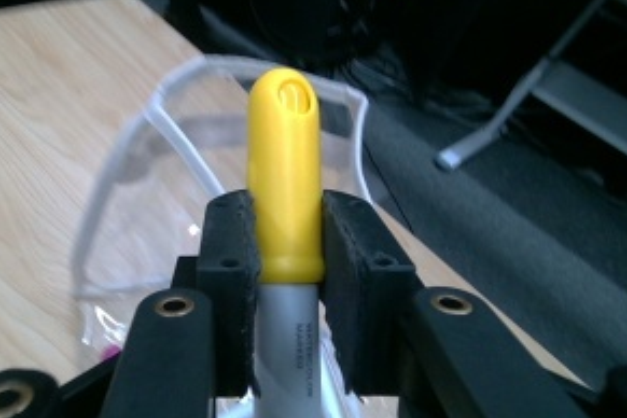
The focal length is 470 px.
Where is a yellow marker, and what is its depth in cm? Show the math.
Position in the image: (283, 117)
Opposite edges: (248, 177), (319, 175)
Size in pixels = √((319 − 248)² + (177 − 175)²) = 71 px
Real size ≈ 1.7 cm
Depth = focal length × real size ÷ size in pixels = 470 × 1.7 ÷ 71 = 11.3 cm
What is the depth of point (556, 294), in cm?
140.3
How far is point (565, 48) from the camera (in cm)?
161.0
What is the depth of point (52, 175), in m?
0.441
